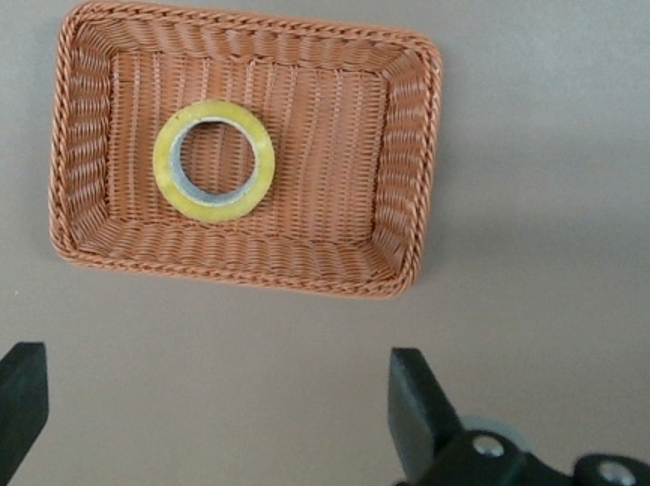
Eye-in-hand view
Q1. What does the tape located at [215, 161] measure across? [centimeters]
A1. Around 11.1 cm.

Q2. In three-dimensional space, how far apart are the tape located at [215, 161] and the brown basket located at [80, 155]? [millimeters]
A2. Around 131 mm.

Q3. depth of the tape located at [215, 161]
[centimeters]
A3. Around 58.7 cm.

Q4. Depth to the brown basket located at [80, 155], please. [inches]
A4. Around 21.8 in.

